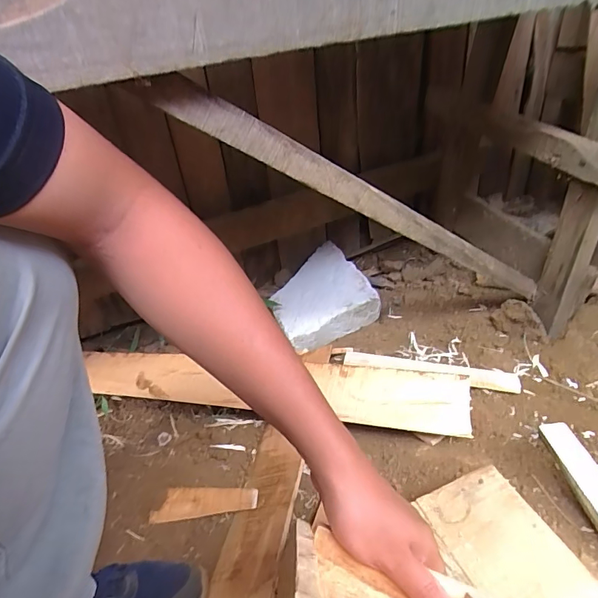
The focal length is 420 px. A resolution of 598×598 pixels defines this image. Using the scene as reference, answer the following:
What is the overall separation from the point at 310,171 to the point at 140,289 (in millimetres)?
233

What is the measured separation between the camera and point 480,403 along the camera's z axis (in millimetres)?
650

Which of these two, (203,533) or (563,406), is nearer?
(203,533)

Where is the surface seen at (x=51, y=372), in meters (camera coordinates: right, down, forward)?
(-0.165, 0.049, 0.280)

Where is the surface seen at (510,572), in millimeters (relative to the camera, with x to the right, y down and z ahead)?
(175, 227, 346)

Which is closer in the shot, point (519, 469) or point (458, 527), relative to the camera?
point (458, 527)

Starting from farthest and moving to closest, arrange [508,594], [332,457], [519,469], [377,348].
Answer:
[377,348], [519,469], [508,594], [332,457]

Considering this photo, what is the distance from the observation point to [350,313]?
2.663 ft

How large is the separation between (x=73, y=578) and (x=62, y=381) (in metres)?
0.222

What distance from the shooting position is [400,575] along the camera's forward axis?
29.7cm

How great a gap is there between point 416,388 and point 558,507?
0.208 metres

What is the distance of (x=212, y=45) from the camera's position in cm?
33.3

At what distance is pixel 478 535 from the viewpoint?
1.230 feet

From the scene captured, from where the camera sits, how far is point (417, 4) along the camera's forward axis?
13.85 inches

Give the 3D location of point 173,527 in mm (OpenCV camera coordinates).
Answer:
(-170, 311, 568)

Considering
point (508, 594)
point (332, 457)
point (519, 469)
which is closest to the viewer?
point (332, 457)

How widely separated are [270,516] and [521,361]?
1.562ft

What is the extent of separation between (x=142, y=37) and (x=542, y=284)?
2.377ft

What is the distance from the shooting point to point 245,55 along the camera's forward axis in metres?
0.343

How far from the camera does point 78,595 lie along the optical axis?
0.382 m

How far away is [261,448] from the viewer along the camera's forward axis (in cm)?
64.0

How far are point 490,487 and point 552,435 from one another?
14.1cm
